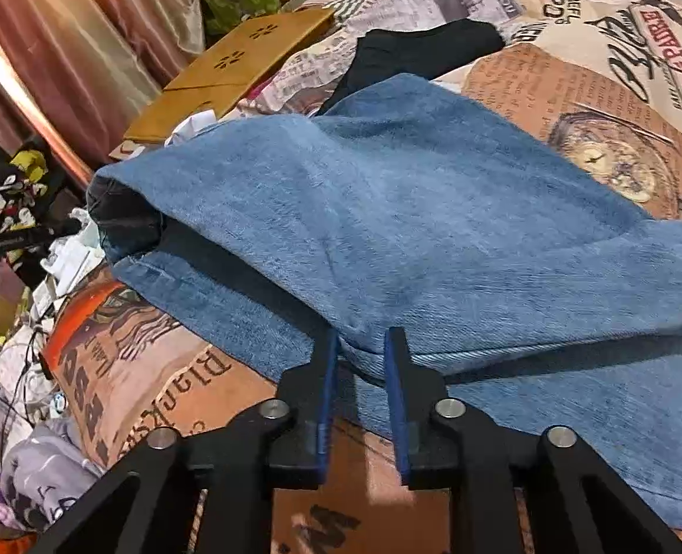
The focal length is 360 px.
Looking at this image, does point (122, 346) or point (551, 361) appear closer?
point (551, 361)

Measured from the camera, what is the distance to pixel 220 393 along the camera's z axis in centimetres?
14.8

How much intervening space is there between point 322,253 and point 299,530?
0.366 feet

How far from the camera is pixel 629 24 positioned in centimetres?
31.2

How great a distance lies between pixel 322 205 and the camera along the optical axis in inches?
6.47

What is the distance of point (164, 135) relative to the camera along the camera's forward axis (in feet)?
2.053

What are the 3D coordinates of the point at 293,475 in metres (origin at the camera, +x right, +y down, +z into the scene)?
(-0.010, 0.042, 0.067)

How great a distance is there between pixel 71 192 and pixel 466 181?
6.104 ft

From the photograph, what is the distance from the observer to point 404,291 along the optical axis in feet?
0.451

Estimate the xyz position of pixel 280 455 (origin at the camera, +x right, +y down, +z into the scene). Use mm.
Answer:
(-13, 38, 70)

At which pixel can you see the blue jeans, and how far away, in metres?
(426,226), 0.170 metres

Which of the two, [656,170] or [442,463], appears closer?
[442,463]

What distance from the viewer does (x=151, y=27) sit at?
48.06 inches

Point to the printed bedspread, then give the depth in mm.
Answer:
(632, 55), 260 mm

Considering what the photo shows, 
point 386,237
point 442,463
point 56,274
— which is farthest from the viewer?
point 56,274

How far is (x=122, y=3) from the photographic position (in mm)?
1075

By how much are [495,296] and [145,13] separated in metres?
1.877

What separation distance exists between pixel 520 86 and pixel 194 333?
0.326m

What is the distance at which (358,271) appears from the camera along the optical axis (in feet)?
0.481
